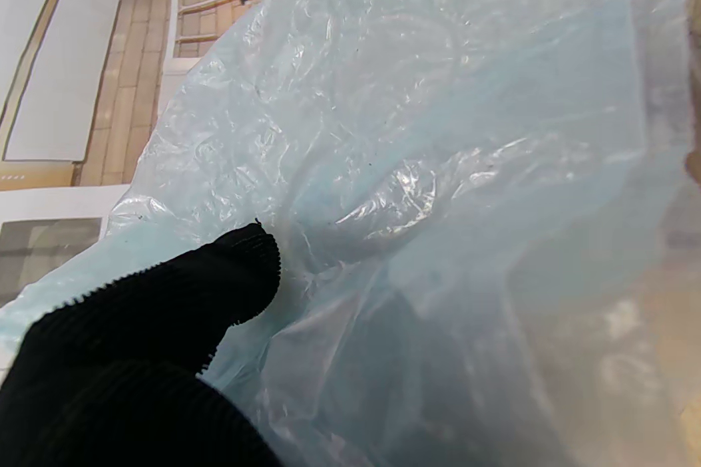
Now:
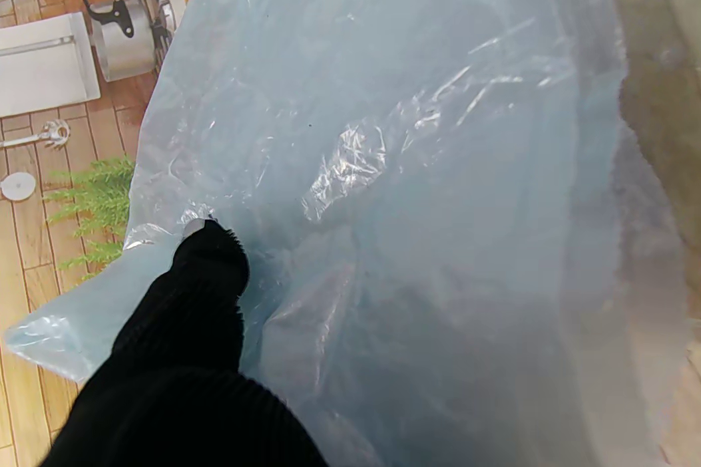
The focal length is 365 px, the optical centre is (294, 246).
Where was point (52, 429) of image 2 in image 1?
hidden
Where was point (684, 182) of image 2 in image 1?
out of view
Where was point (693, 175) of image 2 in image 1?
out of view
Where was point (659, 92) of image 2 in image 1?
out of view
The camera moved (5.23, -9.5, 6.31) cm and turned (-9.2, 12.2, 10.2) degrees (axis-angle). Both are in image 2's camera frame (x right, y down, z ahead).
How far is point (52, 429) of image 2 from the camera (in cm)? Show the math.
Same point in image 1: hidden, so can't triangulate
Depth by eye ≈ 30.9 cm
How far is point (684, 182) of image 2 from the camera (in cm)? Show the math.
Same point in image 1: out of view, so can't triangulate
Depth by eye ≈ 11.4 cm
